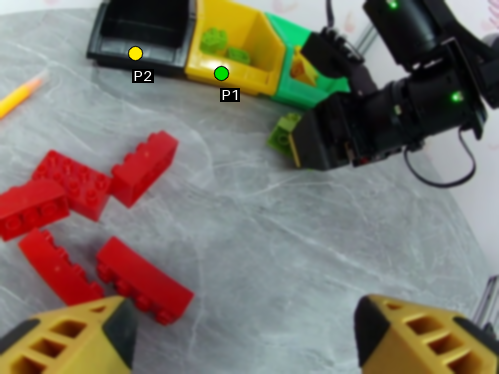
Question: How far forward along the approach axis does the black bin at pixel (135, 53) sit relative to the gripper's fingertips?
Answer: About 0.263 m.

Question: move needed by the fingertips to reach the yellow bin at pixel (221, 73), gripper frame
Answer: Left by 0.032 m, up by 0.036 m, forward by 0.290 m.

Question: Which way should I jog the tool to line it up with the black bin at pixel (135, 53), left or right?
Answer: Left.

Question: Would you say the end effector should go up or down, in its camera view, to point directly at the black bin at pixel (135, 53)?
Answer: Up.

